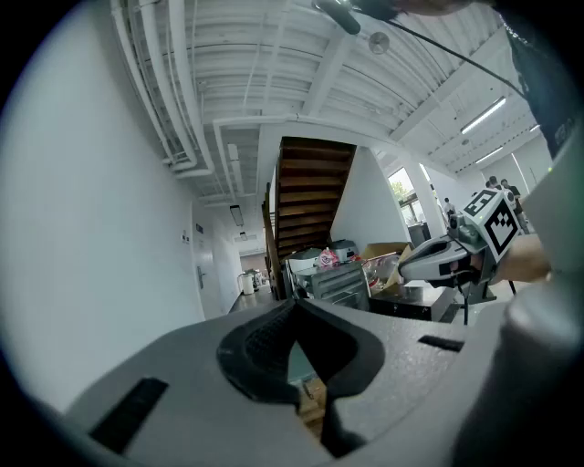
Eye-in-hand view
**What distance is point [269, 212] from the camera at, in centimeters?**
Its depth is about 292.2 cm.

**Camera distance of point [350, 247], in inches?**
I'd say 86.7 in.

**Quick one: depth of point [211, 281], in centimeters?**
Estimated at 221.0 cm.

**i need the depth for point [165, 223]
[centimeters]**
Roughly 110.3 cm.

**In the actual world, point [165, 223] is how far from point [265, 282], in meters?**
That's roughly 5.704 m.

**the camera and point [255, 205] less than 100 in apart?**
nope

